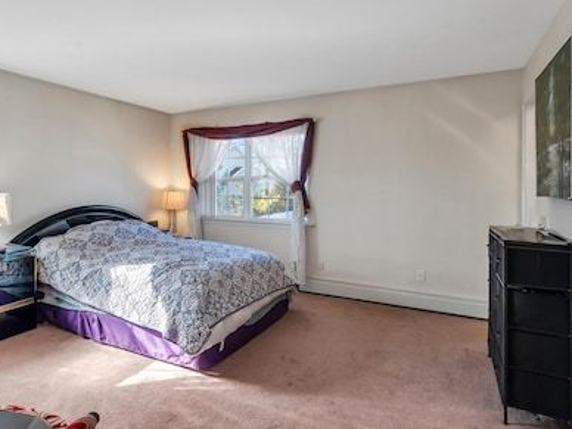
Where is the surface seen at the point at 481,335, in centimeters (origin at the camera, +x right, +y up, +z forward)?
(158, -99, 375)

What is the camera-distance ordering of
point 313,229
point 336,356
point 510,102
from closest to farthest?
point 336,356 → point 510,102 → point 313,229

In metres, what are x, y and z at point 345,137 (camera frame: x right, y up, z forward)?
(0.64, 0.88, 4.56)

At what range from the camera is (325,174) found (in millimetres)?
4679

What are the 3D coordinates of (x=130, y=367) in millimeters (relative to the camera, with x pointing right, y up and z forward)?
(-1103, -1075, 2674)

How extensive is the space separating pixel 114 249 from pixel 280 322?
1.72m

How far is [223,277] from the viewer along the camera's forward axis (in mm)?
2998

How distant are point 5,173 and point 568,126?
4.15m

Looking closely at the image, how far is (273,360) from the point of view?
2986 mm

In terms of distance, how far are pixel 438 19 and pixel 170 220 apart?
4.06 metres

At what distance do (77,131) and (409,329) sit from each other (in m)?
3.86

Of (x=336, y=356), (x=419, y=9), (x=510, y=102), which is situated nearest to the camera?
(x=419, y=9)

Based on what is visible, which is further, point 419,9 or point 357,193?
point 357,193

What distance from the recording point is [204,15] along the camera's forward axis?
235 cm

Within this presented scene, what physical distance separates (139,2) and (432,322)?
3.67 m

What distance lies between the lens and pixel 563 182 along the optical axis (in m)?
2.36

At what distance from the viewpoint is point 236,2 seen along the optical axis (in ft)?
7.25

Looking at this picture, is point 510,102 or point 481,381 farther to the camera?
point 510,102

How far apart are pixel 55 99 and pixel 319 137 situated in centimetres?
298

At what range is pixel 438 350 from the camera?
3378 mm

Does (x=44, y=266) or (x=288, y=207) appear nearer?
(x=44, y=266)

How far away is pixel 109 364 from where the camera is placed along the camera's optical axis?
268 centimetres

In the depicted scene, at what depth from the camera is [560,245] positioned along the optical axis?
7.46ft
